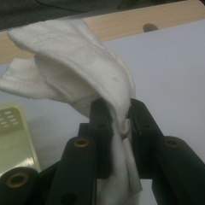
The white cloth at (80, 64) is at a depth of 9.9 centimeters.
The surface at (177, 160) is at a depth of 6.1 centimeters.
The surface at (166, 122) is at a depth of 40.1 centimeters.
